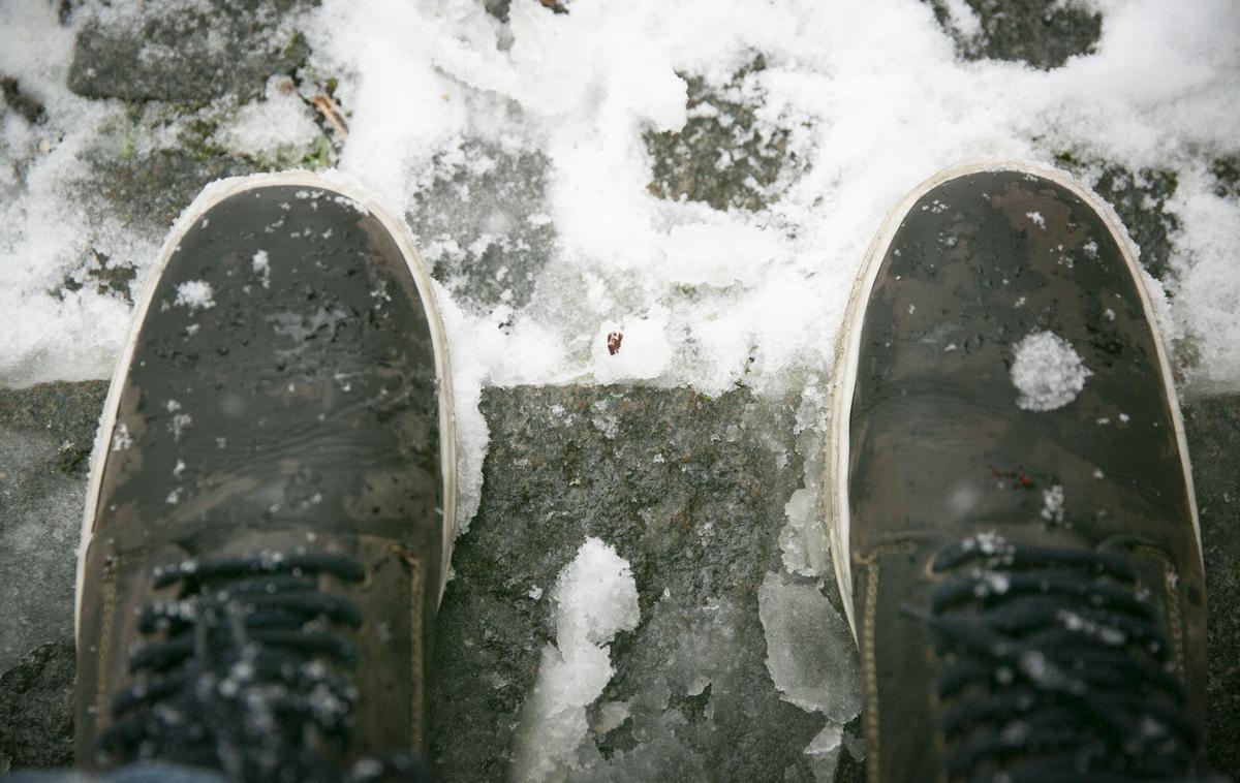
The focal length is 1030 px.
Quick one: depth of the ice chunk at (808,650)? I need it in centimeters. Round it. 33 centimeters
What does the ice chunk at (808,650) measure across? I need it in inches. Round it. 1 inch
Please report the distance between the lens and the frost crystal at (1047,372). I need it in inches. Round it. 12 inches
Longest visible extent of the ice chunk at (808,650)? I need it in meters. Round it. 0.05 meters
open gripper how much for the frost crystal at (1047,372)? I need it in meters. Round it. 0.02 meters
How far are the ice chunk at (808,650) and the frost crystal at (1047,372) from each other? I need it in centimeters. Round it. 11 centimeters
